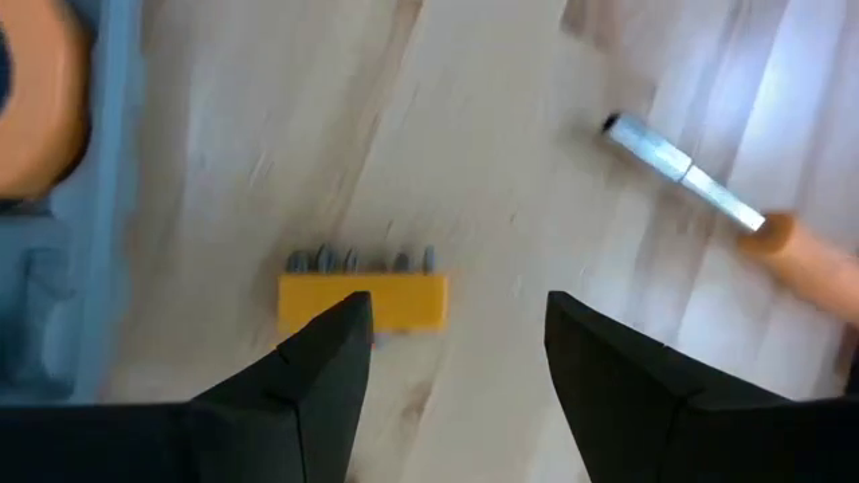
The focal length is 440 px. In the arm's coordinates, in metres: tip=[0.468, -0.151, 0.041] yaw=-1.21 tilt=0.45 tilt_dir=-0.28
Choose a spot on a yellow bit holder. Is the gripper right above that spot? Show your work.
Yellow bit holder: at (408, 302)
Where the gripper would land: (444, 301)
Gap right in the image ≈ -0.010 m
Gap up in the image ≈ 0.001 m
Image right, in the arm's axes = (cos(yaw), sin(yaw)) = (cos(-1.21), sin(-1.21)) = (0.353, -0.936)
Image up, in the arm's axes = (-sin(yaw), cos(yaw)) = (0.936, 0.353)
Move = gap right * image right + gap up * image up = -0.010 * (0.353, -0.936) + 0.001 * (0.936, 0.353) = (-0.003, 0.010) m
Goal = tip + move = (0.468, -0.151) + (-0.003, 0.010) = (0.465, -0.141) m
Distance to move = sqrt((-0.003)^2 + 0.010^2) = 0.010 m
Lined up (within 0.02 m)? 0.010 < 0.02, so yes
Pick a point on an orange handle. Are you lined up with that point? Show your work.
Orange handle: at (810, 269)
Where the gripper would land: (444, 301)
Gap right in the image ≈ 0.149 m
Gap up in the image ≈ 0.007 m
Image right, in the arm's axes = (cos(yaw), sin(yaw)) = (cos(-1.21), sin(-1.21)) = (0.353, -0.936)
Image up, in the arm's axes = (-sin(yaw), cos(yaw)) = (0.936, 0.353)
Move = gap right * image right + gap up * image up = 0.149 * (0.353, -0.936) + 0.007 * (0.936, 0.353) = (0.059, -0.137) m
Goal = tip + move = (0.468, -0.151) + (0.059, -0.137) = (0.527, -0.288) m
Distance to move = sqrt(0.059^2 + (-0.137)^2) = 0.149 m
Lined up (within 0.02 m)? 0.149 >= 0.02, so no
